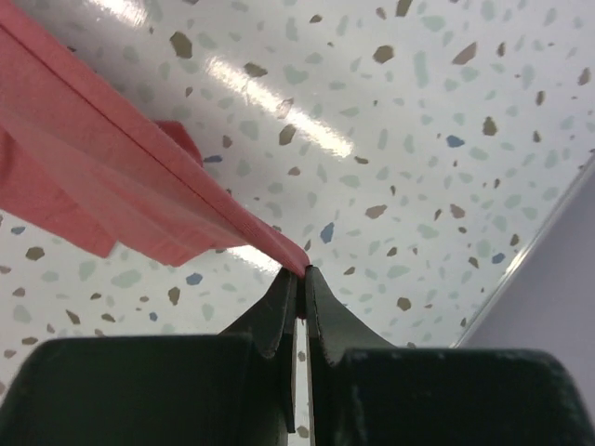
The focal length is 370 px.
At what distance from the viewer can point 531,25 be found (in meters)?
0.34

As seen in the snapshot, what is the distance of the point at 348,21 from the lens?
0.31 m

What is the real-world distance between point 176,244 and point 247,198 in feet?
0.25

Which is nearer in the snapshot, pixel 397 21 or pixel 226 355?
pixel 226 355

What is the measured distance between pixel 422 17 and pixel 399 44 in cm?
3.0

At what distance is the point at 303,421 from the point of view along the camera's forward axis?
0.43 metres

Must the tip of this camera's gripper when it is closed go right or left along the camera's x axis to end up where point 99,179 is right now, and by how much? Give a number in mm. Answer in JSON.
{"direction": "left", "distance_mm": 157}

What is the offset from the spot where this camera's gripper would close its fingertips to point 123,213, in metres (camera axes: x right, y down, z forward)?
(-0.149, -0.031, 0.151)

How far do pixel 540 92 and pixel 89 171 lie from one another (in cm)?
41.8

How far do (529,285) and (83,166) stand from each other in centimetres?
48.0

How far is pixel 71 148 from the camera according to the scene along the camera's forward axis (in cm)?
26.4

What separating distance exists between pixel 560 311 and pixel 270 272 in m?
0.32

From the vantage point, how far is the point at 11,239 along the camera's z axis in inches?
12.52

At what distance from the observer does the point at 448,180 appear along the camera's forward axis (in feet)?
1.22

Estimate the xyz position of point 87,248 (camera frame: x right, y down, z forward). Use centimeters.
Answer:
(-19.4, 1.8, 32.5)

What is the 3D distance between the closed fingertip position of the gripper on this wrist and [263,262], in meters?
0.22

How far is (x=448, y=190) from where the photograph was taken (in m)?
0.37

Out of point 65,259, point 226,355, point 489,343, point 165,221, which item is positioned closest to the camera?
point 226,355

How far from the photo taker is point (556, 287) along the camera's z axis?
1.343ft

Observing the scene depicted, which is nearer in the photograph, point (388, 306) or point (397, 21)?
point (397, 21)

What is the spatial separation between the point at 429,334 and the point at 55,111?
41.6 cm

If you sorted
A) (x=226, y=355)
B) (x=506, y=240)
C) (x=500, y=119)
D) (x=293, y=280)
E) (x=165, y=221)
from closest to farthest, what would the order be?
(x=226, y=355)
(x=293, y=280)
(x=165, y=221)
(x=500, y=119)
(x=506, y=240)

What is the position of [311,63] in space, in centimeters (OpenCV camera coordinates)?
(0.6, -14.4, 31.8)

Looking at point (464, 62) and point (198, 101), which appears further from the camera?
point (464, 62)

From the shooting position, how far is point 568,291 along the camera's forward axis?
1.297ft

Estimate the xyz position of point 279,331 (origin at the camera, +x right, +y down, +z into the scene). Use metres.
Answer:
(-0.006, 0.023, 0.081)

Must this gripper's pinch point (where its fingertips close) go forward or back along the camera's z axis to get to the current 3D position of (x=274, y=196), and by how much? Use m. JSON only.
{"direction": "forward", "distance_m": 0.197}
